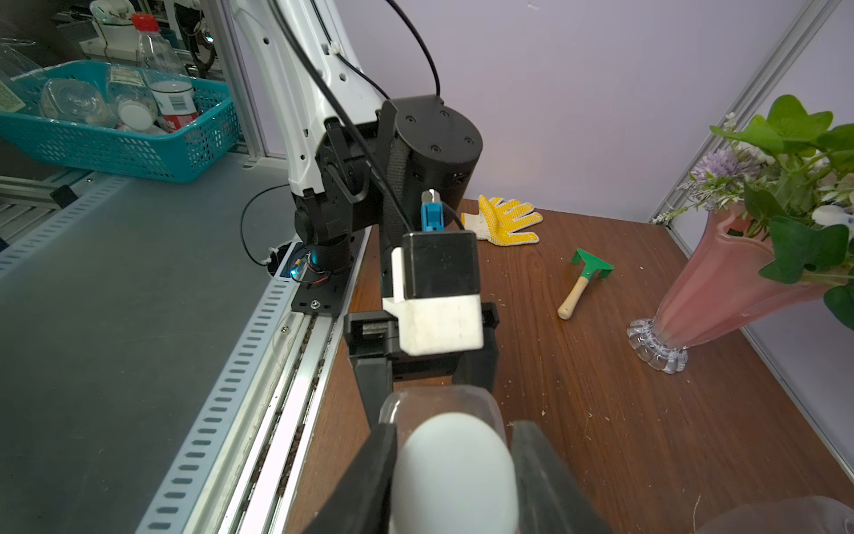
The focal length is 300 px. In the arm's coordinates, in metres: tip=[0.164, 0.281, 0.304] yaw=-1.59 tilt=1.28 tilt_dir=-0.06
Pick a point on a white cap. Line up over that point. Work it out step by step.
White cap: at (456, 480)
Spot straight below the gripper: (443, 440)
Offset right in the image ≈ 0.001 m
Offset up in the image ≈ -0.014 m
Image right, in the arm's axes = (cos(yaw), sin(yaw)) = (cos(-1.59), sin(-1.59)) = (-0.019, -1.000)
Image up, in the arm's axes = (-sin(yaw), cos(yaw)) = (1.000, -0.019)
Move = offset right × image right + offset up × image up = 0.001 × (-0.019, -1.000) + (-0.014) × (1.000, -0.019) = (-0.014, -0.001) m
Goal = tip + move = (0.164, 0.281) + (-0.014, -0.001) = (0.150, 0.280) m
Distance to move = √((-0.014)² + (-0.001)²) = 0.014 m
Already lined up (within 0.02 m)? 0.014 < 0.02, so yes
